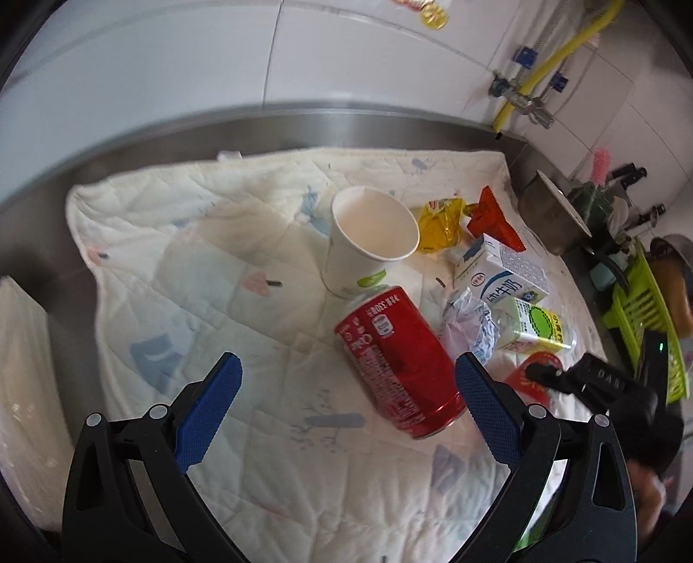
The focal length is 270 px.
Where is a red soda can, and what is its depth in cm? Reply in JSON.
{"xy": [395, 351], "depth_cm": 17.3}
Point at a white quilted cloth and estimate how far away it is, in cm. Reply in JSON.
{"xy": [304, 474], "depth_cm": 15.9}
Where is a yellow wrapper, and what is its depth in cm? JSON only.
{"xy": [438, 221], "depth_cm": 27.9}
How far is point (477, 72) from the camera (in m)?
0.282
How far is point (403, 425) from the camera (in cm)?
16.5
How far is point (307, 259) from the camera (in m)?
0.265
